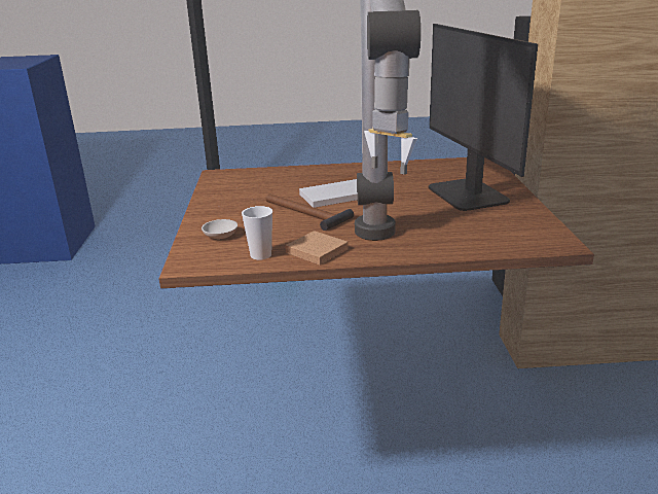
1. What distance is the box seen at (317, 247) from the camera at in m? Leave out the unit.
1.51
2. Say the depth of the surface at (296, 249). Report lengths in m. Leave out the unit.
1.51
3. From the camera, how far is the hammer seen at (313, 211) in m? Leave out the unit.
1.73
